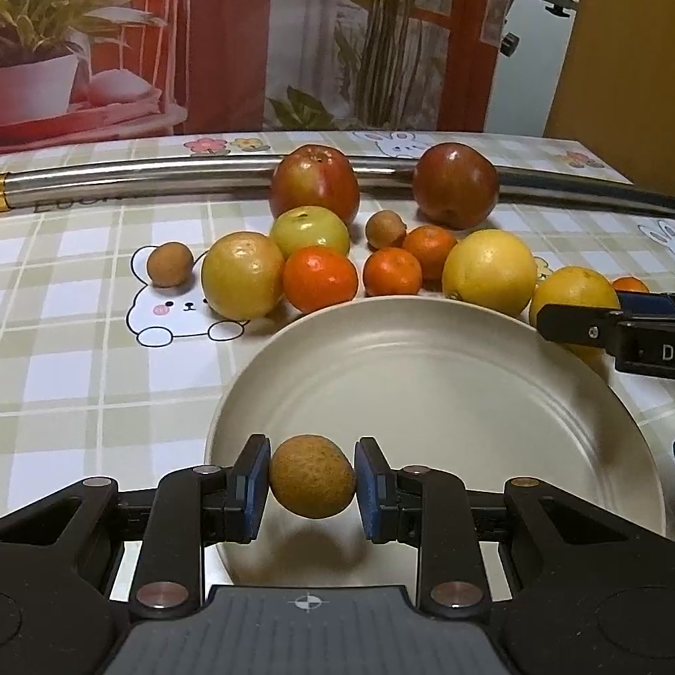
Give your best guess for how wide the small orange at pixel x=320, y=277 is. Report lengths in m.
0.037m.
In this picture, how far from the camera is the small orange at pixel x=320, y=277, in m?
0.243m.
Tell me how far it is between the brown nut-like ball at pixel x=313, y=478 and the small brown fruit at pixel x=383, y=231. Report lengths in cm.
21.8cm.
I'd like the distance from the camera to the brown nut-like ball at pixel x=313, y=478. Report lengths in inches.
5.2in.
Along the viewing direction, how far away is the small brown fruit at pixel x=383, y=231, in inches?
12.5in.
